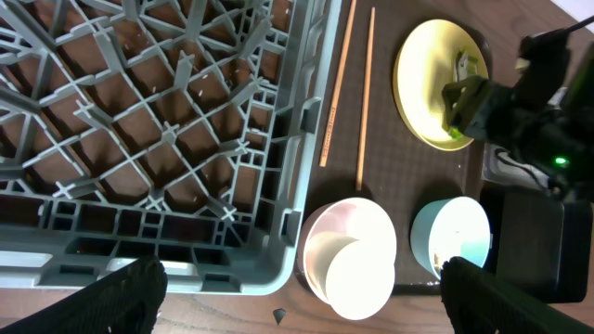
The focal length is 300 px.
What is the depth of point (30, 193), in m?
0.242
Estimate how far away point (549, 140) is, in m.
0.282
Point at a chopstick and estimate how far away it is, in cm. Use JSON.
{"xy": [372, 21], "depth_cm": 39.0}
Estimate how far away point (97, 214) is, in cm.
26.6
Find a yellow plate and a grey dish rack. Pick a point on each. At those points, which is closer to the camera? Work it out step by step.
Yellow plate: at (438, 38), depth ≈ 42.7 cm
Grey dish rack: at (75, 232), depth ≈ 25.4 cm
Comparison: 25.4 < 42.7
Closer: grey dish rack
